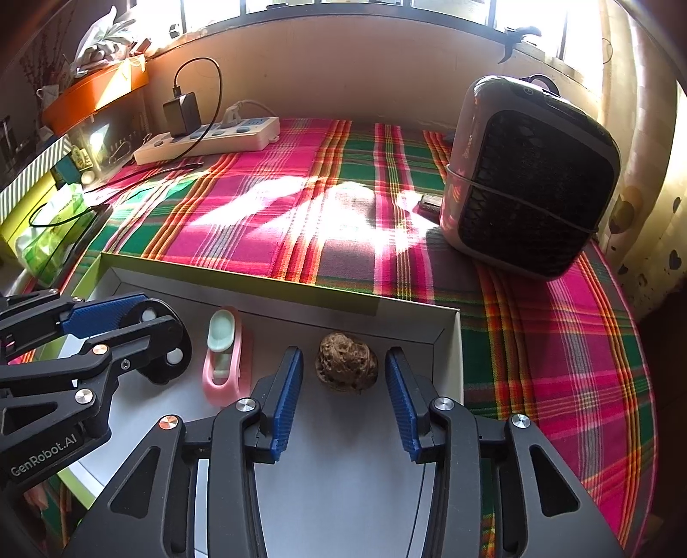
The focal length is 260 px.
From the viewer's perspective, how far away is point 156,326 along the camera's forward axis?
0.337 ft

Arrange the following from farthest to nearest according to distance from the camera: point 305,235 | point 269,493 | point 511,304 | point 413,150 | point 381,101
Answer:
point 381,101, point 413,150, point 305,235, point 511,304, point 269,493

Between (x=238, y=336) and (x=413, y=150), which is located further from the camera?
(x=413, y=150)

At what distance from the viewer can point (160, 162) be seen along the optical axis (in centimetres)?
30.7

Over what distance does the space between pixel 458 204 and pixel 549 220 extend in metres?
0.063

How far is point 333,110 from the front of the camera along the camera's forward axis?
1.248 feet

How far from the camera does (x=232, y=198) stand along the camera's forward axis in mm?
227

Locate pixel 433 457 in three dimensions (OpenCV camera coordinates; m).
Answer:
(0.028, 0.052, 0.065)

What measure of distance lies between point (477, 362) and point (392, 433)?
0.212ft

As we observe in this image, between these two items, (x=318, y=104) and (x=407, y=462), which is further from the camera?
(x=318, y=104)

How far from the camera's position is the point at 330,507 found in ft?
0.293

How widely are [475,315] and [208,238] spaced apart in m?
0.206

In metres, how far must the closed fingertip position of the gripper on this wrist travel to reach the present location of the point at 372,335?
0.022

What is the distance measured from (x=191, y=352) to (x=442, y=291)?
0.160 metres

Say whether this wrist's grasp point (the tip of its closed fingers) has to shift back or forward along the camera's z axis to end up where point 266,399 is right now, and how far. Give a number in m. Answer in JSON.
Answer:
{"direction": "back", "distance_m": 0.049}

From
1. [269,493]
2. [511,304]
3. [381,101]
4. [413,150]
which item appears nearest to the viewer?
[269,493]

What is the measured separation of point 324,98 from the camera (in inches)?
14.40

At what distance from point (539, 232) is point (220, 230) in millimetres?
235

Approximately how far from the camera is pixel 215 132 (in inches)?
11.50

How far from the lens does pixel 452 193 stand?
0.513 ft

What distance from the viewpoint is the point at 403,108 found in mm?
356

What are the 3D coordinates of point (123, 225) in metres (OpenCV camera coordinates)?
(-0.241, -0.069, 0.212)

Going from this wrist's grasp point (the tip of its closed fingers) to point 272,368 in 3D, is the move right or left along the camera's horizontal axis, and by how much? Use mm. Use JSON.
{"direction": "left", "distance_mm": 37}

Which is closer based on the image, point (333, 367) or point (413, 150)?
point (333, 367)

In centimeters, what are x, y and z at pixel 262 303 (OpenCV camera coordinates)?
(-4.2, 0.8, 13.7)

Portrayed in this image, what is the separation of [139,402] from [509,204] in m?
0.251

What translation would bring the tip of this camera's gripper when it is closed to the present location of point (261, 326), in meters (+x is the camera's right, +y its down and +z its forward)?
(-0.046, -0.015, 0.015)
